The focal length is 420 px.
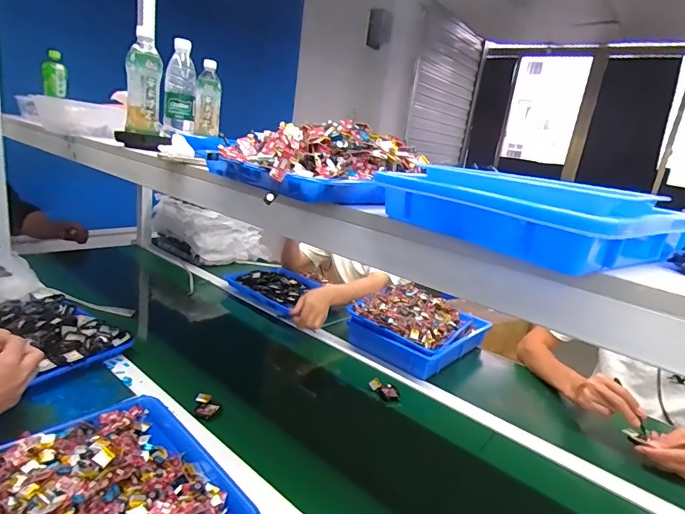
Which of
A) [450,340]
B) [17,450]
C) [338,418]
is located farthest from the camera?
[338,418]

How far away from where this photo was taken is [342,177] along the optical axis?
1.396 ft

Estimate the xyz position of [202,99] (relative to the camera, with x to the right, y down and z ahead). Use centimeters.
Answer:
(-33.6, -37.9, 101.1)

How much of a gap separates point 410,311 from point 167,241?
90.2 cm

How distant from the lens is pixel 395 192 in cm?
38.9

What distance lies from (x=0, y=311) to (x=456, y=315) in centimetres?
103.0

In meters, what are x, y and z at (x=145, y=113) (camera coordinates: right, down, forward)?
(-0.366, -0.267, 0.783)

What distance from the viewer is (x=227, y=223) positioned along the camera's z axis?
4.549 ft

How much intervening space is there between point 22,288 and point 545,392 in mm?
1199

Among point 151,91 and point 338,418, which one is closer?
point 151,91

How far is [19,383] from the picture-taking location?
0.573 metres

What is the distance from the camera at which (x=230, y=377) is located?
6.728ft

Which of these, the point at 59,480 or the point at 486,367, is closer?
the point at 59,480

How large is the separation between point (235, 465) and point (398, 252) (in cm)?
51.3

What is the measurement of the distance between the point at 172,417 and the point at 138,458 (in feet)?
0.475

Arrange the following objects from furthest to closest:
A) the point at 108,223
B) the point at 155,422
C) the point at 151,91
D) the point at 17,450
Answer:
the point at 108,223
the point at 151,91
the point at 155,422
the point at 17,450

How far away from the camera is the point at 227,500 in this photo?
0.543 m

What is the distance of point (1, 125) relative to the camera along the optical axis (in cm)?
122.6

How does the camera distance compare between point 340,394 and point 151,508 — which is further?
point 340,394

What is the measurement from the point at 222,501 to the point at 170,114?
0.703m

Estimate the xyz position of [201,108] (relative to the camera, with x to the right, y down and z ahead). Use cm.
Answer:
(-34.0, -35.8, 101.5)

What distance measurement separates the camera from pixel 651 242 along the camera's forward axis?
33.5cm

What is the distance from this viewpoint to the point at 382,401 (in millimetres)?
835
